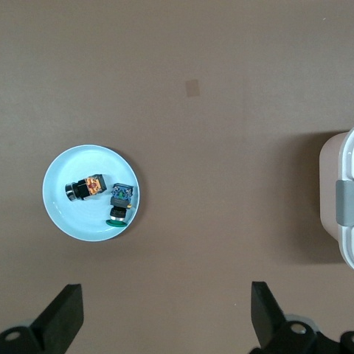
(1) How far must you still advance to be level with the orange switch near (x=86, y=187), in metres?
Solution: 0.362 m.
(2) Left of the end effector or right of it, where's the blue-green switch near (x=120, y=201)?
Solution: Left.
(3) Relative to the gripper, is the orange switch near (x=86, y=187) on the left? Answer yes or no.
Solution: Yes.
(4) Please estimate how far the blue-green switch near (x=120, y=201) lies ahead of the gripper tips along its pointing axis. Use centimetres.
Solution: 36.0 cm.
